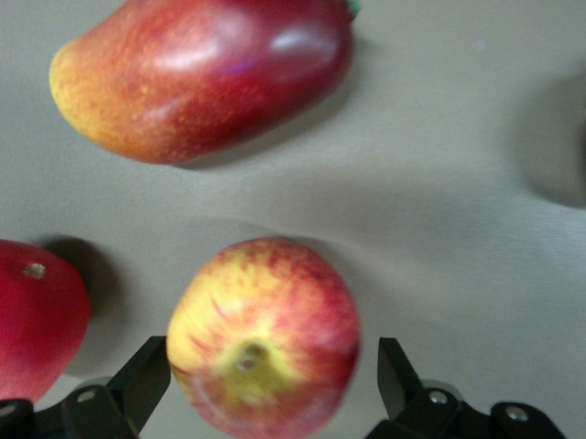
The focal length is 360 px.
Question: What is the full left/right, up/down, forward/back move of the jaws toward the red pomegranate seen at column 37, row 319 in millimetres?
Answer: left by 93 millimeters, up by 26 millimeters, back by 22 millimeters

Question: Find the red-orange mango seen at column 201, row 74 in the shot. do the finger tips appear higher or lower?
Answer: lower

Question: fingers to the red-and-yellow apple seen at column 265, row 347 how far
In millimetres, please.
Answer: around 52 millimeters

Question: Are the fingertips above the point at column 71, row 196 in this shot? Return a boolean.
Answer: false

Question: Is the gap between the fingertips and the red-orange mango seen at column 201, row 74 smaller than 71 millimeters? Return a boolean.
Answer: false

